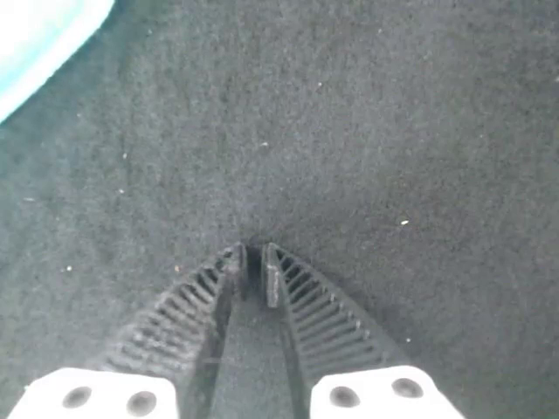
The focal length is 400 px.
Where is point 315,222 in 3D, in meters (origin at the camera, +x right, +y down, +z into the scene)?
(0.014, 0.006, 0.136)

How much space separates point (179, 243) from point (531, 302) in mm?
122

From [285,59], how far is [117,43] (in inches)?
2.24

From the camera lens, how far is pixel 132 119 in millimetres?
137

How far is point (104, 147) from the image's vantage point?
0.454 feet

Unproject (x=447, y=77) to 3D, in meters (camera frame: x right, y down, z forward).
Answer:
(0.056, -0.041, 0.129)

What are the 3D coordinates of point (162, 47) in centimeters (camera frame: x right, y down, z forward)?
(-3.8, -5.3, 13.4)

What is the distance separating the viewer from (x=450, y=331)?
0.14 m

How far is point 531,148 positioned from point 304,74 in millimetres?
78

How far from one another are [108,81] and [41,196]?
0.05m

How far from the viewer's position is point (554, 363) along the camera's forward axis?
0.444ft

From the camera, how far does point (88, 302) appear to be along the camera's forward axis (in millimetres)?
144

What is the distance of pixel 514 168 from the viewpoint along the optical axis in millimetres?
130

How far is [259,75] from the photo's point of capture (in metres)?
0.13

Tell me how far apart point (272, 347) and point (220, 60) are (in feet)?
0.33

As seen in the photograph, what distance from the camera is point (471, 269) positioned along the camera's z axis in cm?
13.4

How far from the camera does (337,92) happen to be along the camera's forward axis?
13.1cm

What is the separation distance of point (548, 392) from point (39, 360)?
0.602 ft
